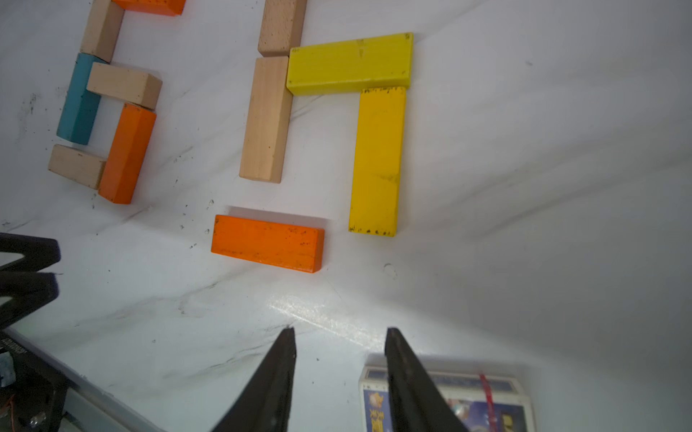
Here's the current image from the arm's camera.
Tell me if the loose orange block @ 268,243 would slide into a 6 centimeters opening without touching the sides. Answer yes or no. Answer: yes
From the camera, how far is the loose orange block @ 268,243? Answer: 17.6 centimeters
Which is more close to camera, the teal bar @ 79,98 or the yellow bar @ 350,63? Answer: the yellow bar
